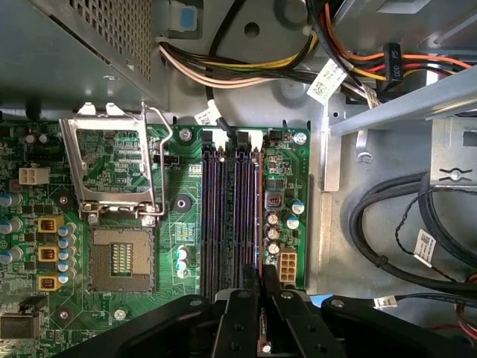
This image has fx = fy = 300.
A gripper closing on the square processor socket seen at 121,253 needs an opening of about 0.04 metres.
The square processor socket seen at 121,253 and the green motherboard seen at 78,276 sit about 0.03 metres from each other.
